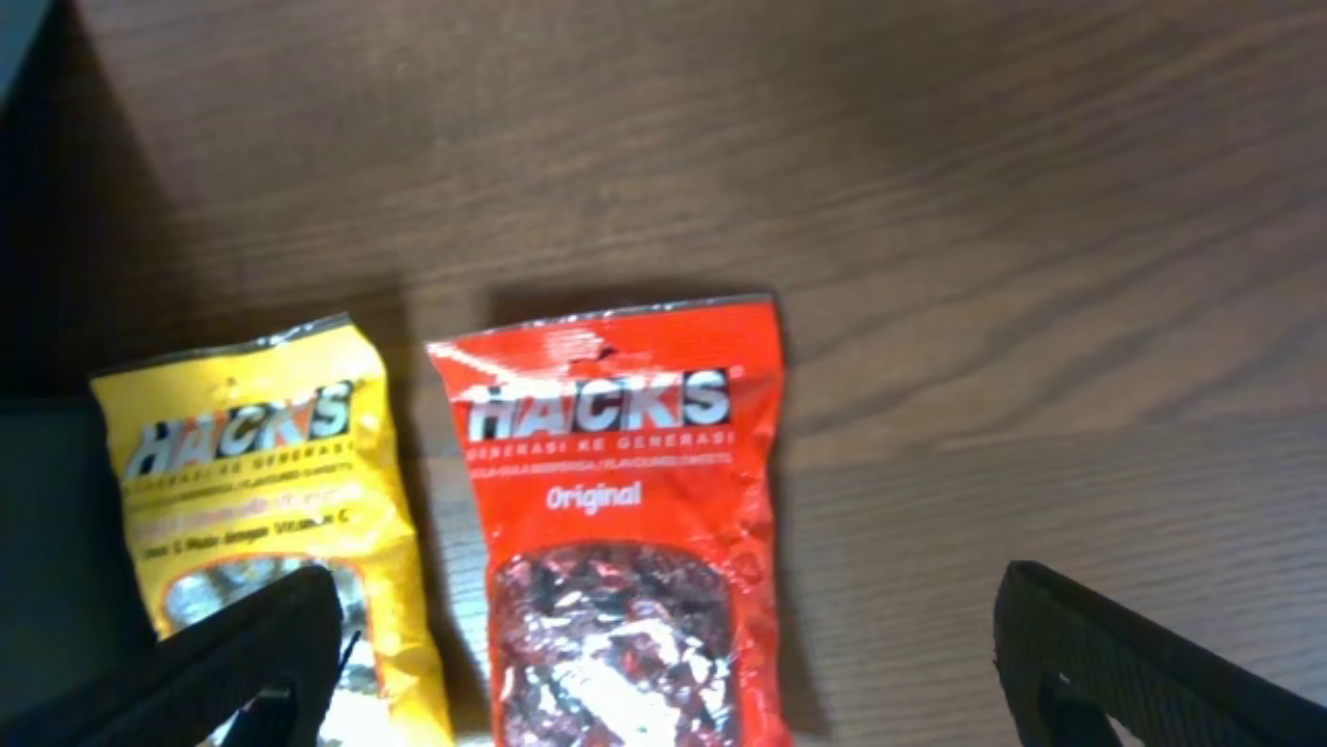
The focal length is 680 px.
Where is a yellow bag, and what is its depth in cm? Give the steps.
Location: (251, 432)
Edges: (142, 587), (411, 526)
Size in pixels = √((411 - 142)² + (587 - 526)²) = 276 px
Physical size ≈ 9.8 cm
Distance = focal length · physical size / size in pixels = 680 · 9.8 / 276 = 24.1 cm
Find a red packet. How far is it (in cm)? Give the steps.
Location: (614, 403)
Edges: (490, 550), (772, 519)
Size in pixels = √((772 - 490)² + (550 - 519)²) = 284 px
Physical size ≈ 9.2 cm
Distance = focal length · physical size / size in pixels = 680 · 9.2 / 284 = 22.0 cm
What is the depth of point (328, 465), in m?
0.227
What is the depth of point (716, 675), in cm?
20.2
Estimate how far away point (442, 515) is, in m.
0.248
